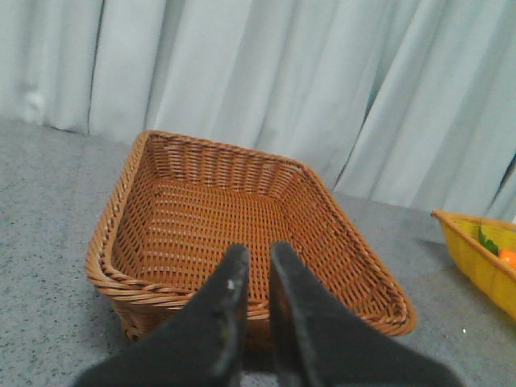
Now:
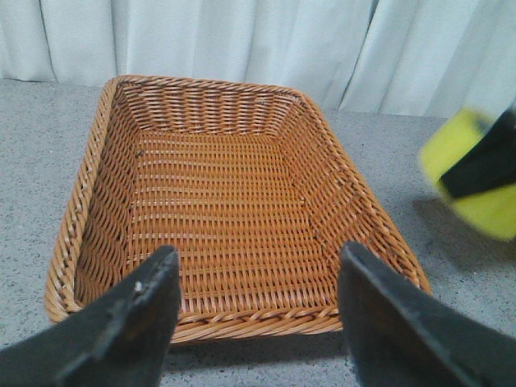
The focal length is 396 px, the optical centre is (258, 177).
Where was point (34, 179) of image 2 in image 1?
[62, 200]
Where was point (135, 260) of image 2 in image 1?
[149, 271]
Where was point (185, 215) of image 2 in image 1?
[195, 244]
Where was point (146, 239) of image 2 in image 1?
[160, 257]
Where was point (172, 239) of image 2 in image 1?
[183, 260]
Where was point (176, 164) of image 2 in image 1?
[190, 205]
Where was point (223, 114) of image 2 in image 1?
[234, 174]
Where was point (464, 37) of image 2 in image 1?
[444, 142]
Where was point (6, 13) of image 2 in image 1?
[62, 70]
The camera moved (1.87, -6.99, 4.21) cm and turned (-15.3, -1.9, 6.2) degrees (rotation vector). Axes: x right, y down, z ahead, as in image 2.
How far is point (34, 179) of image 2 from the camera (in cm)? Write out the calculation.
Match in image 1: (62, 200)
Lens distortion: small
With the camera's turn undone = (62, 200) rotated by (15.3, 1.9, -6.2) degrees = (74, 114)
Shift in y = 114 - 179 = -65 px
Pixels from centre = 114 - 177 = -63 px
Depth = (focal length * move down - pixels from centre * move ahead) / shift = (396 * (-6.99) - (-63) * 4.21) / (-65) = (-2768.04 - (-265.23)) / (-65) = -2502.81 / (-65) = 38.5 cm
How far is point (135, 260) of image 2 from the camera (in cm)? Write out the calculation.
Match in image 1: (149, 271)
Lens distortion: small
With the camera's turn undone = (149, 271) rotated by (15.3, 1.9, -6.2) degrees = (171, 173)
Shift in y = 173 - 260 = -87 px
Pixels from centre = 173 - 177 = -4 px
Depth = (focal length * move down - pixels from centre * move ahead) / shift = (396 * (-6.99) - (-4) * 4.21) / (-87) = (-2768.04 - (-16.84)) / (-87) = -2751.2 / (-87) = 31.6 cm
